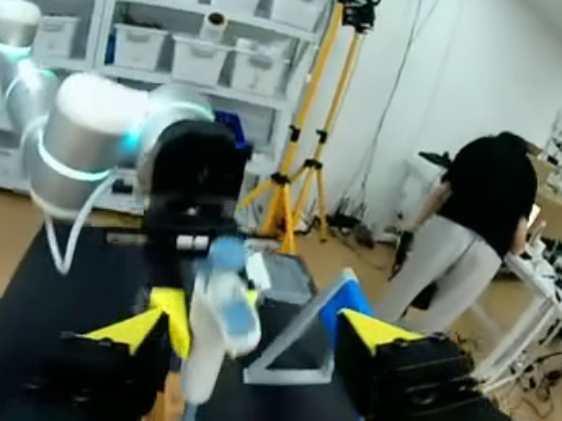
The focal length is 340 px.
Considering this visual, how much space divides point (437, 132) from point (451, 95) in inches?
14.29

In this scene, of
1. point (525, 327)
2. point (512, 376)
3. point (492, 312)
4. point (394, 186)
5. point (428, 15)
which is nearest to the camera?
point (525, 327)

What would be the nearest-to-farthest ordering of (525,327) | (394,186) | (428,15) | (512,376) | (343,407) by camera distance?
(343,407) < (525,327) < (512,376) < (428,15) < (394,186)

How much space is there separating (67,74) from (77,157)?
213.9 centimetres

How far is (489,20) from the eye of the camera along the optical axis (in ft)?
7.595

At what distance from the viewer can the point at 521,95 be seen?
276.3cm

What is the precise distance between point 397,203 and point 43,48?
300.3 centimetres

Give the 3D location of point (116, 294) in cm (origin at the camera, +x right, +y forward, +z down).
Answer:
(-32.4, 62.0, 17.3)

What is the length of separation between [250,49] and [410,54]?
144.9 cm

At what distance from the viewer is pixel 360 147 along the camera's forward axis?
2.682 meters

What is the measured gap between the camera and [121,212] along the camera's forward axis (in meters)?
2.047

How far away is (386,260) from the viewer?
2.622m

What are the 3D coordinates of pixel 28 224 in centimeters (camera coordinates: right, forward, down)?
(-149.5, 165.7, 10.6)

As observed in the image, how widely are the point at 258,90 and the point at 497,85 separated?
7.909 ft

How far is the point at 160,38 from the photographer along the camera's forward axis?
154.6 cm

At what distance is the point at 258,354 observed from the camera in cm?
61.2

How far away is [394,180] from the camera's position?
2.920 meters

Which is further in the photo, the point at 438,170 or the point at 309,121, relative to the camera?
the point at 309,121

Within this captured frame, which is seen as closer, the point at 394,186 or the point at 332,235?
the point at 332,235

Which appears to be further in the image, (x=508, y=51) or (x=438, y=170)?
(x=508, y=51)

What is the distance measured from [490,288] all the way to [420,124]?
1.621 m

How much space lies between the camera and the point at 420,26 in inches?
89.14

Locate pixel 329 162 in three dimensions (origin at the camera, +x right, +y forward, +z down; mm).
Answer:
(383, 2693, -378)
